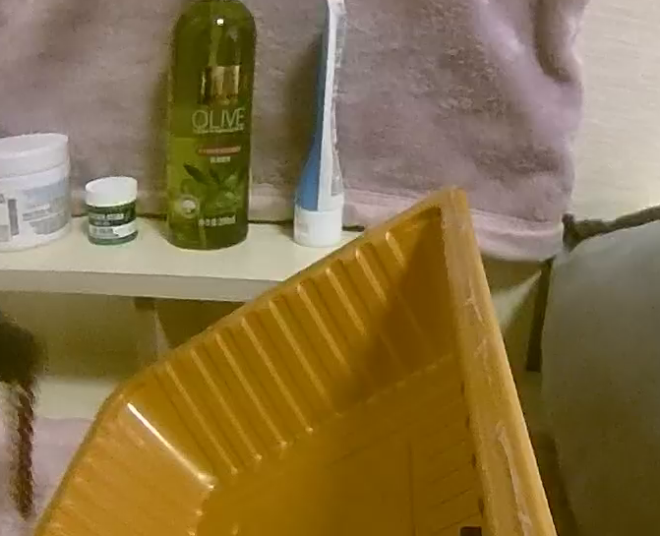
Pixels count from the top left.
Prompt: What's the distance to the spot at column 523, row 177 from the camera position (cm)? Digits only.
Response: 40.7

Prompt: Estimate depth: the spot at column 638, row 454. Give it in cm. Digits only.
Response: 25.3

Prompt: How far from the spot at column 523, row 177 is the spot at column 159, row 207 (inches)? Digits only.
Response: 8.4

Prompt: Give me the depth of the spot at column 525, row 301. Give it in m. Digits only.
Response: 0.440

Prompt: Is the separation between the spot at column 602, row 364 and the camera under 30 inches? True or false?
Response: true

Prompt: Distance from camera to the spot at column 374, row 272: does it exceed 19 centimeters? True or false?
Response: true

